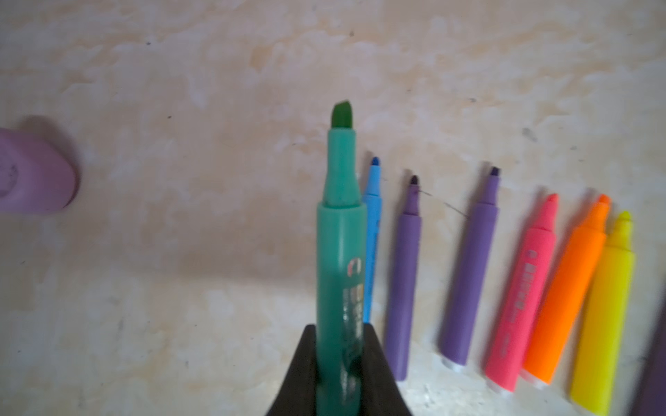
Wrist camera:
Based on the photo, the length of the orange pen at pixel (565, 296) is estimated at 12 cm.
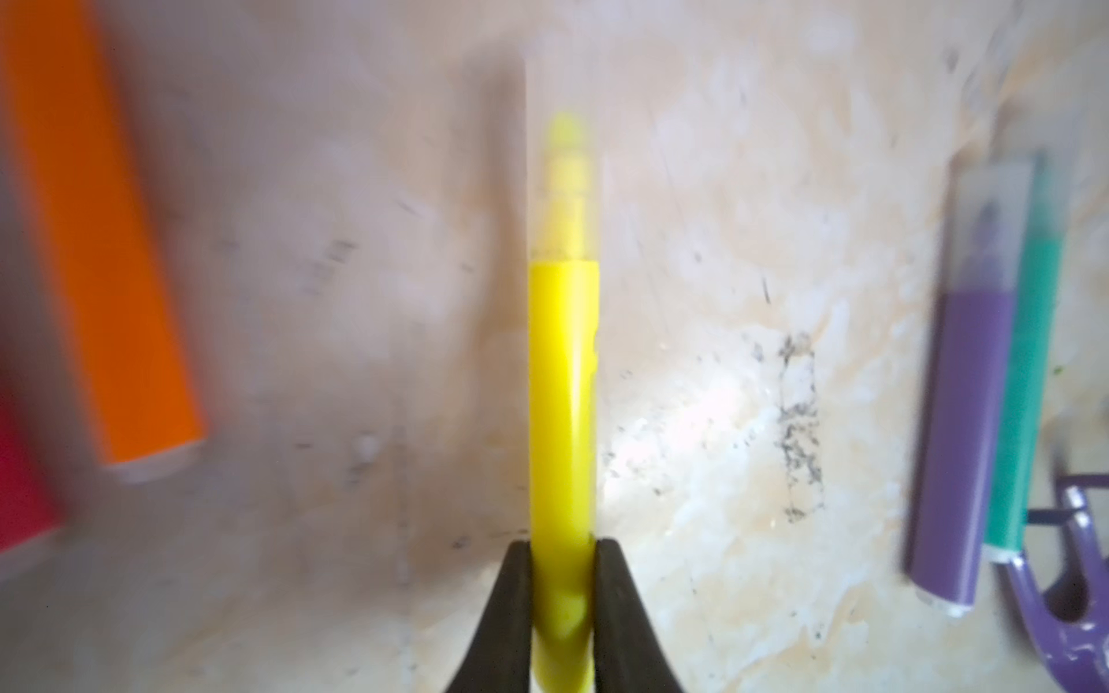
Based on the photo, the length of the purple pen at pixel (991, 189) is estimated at 14 cm.
